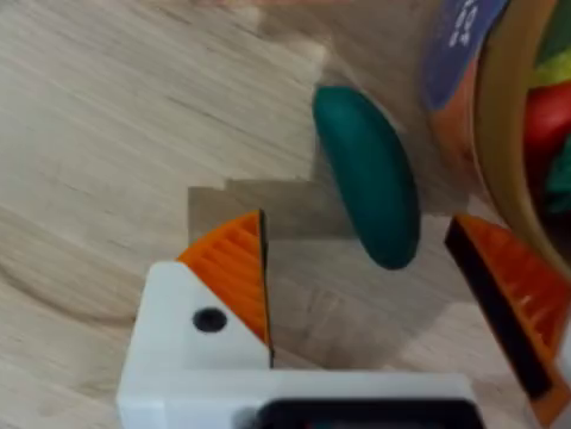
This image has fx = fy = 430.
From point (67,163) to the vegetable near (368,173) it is 141 millimeters.
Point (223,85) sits 195 millimeters from the camera.
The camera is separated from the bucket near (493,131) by 120 millimeters.
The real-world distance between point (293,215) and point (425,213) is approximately 66 millimeters.
